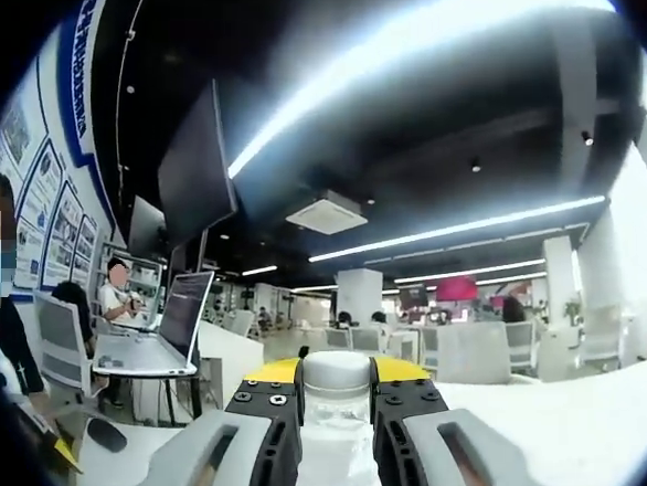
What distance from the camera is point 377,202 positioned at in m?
3.280

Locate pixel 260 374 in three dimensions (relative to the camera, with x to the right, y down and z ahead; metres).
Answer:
(-0.028, 0.057, 0.088)

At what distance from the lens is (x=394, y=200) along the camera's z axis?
3171 mm

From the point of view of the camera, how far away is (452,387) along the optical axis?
0.702 meters

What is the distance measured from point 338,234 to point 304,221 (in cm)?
93.2

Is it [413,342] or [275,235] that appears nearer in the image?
[413,342]

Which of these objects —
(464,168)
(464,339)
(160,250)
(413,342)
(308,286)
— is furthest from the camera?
(308,286)

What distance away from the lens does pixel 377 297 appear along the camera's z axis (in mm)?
5020

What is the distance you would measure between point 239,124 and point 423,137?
6.323 feet

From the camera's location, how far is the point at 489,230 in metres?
3.526

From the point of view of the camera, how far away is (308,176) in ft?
9.588

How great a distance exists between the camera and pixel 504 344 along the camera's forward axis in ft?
3.089

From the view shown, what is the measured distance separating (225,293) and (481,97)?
6.073 metres

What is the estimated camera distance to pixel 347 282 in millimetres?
5175

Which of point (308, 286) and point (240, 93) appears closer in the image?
point (240, 93)

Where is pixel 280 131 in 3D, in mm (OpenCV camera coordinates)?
(-455, -1176, 2258)

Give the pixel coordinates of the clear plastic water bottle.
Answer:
(336, 451)

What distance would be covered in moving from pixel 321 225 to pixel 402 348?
227.3cm
